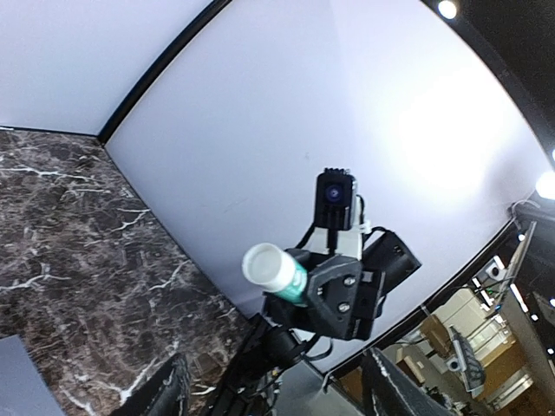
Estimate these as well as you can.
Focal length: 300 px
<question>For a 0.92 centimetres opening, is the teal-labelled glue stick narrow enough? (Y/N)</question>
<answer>N</answer>
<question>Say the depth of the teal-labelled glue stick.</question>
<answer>approximately 14.7 centimetres</answer>
